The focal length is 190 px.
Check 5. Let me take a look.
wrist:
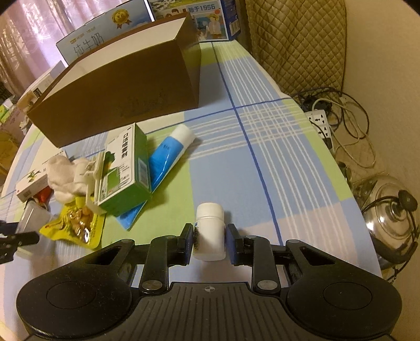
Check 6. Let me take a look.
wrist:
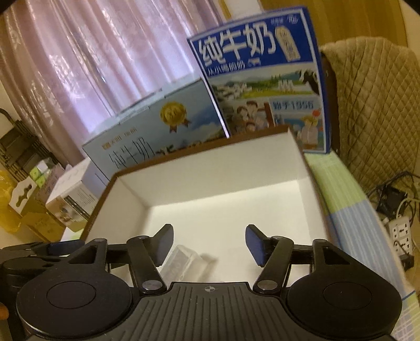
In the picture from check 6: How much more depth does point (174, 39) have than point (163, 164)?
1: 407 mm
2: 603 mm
2
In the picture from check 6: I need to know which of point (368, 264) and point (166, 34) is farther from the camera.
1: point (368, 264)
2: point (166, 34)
2
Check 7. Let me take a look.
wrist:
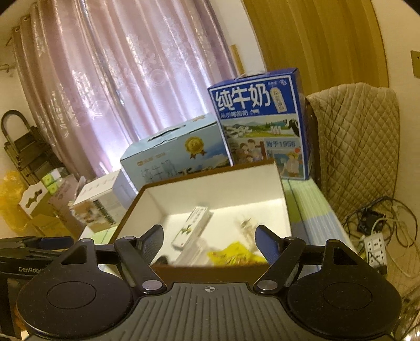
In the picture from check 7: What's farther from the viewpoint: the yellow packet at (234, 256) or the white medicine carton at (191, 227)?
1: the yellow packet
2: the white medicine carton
2
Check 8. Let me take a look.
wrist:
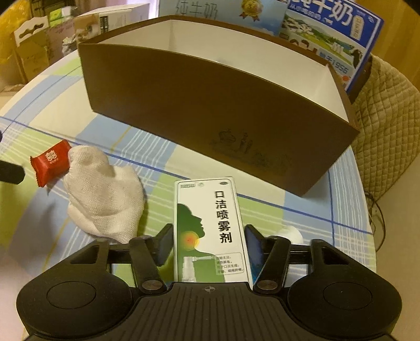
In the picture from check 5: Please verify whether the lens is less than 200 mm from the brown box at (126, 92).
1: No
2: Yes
1
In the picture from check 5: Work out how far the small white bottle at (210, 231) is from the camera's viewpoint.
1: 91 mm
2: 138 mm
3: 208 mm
2
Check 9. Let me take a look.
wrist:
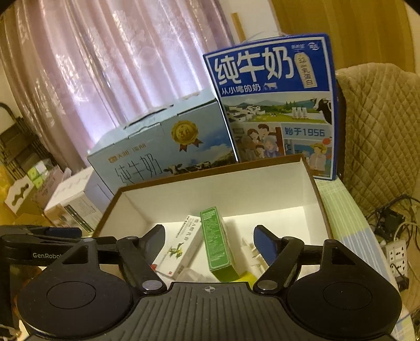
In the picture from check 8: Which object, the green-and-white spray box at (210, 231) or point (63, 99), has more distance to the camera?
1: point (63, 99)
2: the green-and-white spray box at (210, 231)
1
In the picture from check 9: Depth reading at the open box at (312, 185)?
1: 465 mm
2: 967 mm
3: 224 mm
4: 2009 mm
3
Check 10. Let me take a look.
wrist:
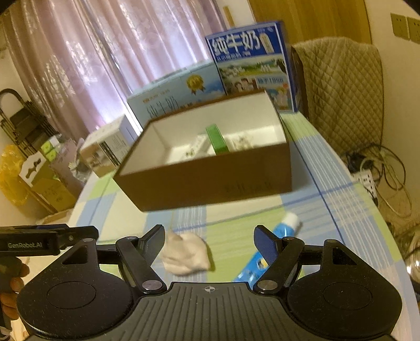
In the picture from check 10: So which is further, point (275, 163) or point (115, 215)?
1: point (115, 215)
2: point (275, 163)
1
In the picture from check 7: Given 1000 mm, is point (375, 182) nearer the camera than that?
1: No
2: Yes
2
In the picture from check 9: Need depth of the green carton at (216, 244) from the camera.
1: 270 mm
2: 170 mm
1
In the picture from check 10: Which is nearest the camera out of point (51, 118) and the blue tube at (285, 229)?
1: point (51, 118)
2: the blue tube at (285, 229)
2
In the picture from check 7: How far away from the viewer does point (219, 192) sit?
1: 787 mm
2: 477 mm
2
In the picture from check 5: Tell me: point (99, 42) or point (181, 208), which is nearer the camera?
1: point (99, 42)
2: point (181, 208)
2
